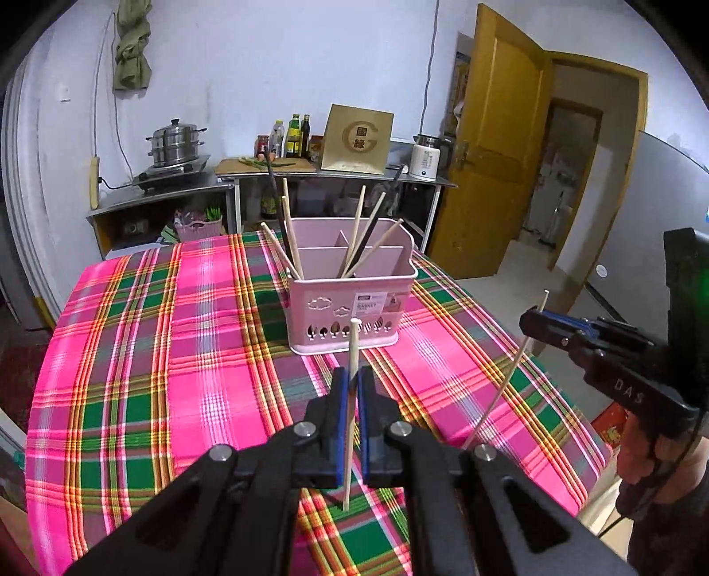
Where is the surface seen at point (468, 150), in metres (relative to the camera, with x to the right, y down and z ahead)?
(0.668, -0.871, 1.264)

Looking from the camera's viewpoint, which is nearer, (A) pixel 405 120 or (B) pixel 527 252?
(A) pixel 405 120

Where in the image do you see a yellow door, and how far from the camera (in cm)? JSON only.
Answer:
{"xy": [501, 146], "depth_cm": 130.8}

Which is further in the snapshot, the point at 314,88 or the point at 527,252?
the point at 527,252

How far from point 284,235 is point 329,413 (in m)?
0.22

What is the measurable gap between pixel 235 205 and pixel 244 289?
2.663 feet

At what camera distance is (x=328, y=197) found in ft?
4.98

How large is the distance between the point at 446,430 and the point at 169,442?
11.72 inches

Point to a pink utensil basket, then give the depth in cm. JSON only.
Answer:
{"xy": [350, 301], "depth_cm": 30.0}

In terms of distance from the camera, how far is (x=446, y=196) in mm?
1413

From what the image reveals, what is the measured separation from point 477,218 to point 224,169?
1513 mm

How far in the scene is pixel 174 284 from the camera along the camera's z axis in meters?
0.40

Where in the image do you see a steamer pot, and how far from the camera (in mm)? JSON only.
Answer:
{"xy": [175, 142], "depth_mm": 859}

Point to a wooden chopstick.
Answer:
(352, 350)

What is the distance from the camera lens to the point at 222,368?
0.29m

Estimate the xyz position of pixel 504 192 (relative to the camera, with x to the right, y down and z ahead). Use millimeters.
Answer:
(1065, -773, 1559)

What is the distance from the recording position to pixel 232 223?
108.2 cm

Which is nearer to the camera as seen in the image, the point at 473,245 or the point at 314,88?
the point at 314,88

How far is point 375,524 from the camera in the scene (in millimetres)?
183

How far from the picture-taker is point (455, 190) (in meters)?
1.40

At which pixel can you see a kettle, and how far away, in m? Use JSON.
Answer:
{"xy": [428, 157], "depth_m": 1.162}

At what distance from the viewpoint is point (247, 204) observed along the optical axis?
132.5cm
